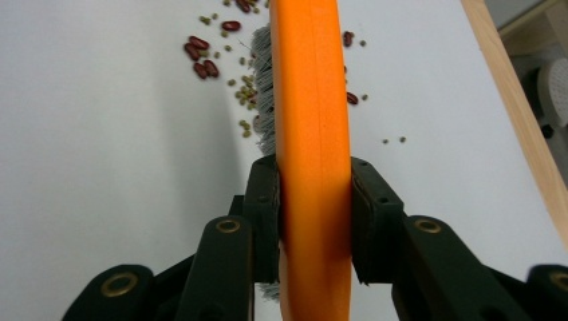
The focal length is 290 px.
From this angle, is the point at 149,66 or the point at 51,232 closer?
the point at 51,232

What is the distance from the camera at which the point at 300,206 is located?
8.2 cm

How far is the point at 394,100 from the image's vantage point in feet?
0.911

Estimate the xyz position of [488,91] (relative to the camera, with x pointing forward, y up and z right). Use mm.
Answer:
(335, 80, 238)

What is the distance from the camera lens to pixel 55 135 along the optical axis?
171 millimetres

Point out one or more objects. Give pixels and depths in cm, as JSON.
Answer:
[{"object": "brush", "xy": [311, 134], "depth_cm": 8.2}]

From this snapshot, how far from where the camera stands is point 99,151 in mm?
177

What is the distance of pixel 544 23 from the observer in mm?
1178

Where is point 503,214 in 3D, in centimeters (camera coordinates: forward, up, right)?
(29.4, -5.6, 22.4)

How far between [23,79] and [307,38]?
0.609 feet

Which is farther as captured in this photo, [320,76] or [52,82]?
[52,82]

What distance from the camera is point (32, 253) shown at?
15.3cm

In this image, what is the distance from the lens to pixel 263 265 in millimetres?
75

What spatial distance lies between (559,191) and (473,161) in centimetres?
18.0

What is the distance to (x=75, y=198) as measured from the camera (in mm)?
166

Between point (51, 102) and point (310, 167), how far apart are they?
0.585ft

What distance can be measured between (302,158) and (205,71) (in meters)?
0.159

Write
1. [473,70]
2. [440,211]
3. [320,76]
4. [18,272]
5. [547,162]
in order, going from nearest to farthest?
[320,76], [18,272], [440,211], [473,70], [547,162]
